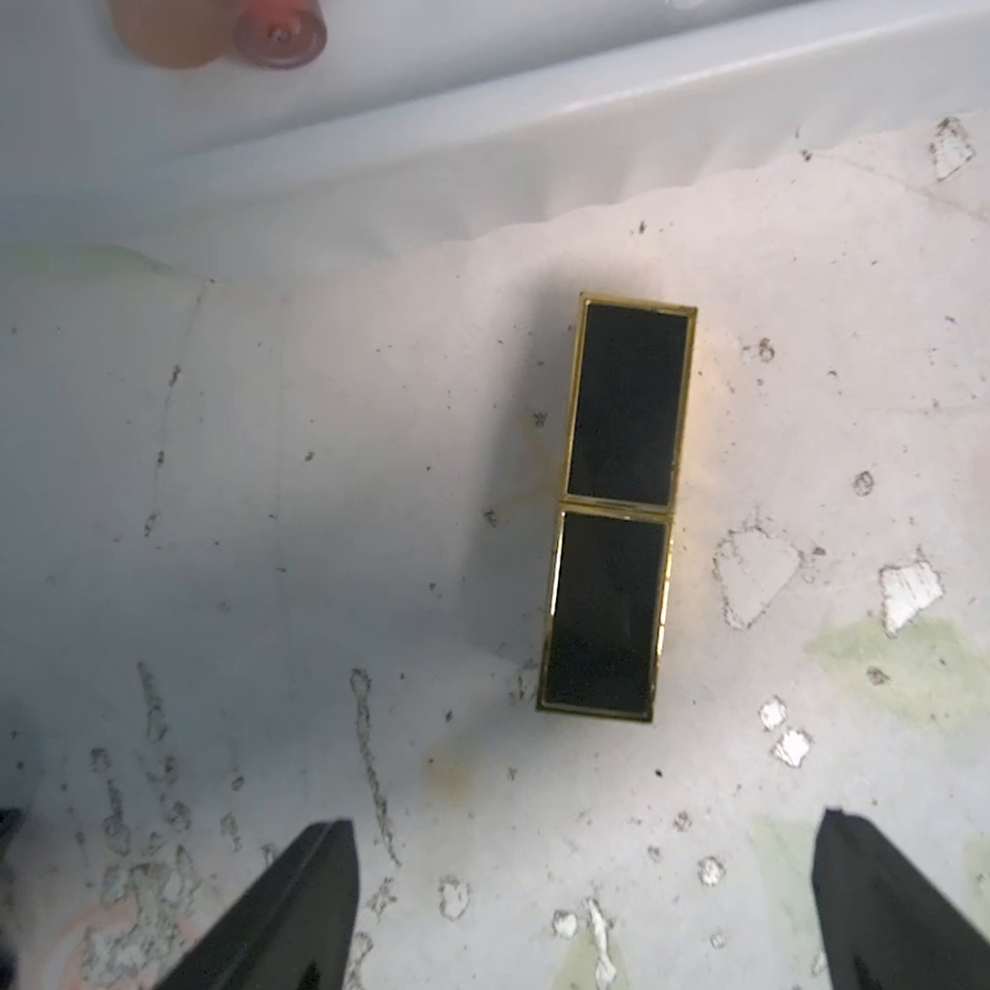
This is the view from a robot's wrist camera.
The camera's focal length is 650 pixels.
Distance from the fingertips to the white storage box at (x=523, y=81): 9.6 centimeters.
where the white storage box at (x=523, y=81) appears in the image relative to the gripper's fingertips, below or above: Above.
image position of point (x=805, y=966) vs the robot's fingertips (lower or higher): Lower.
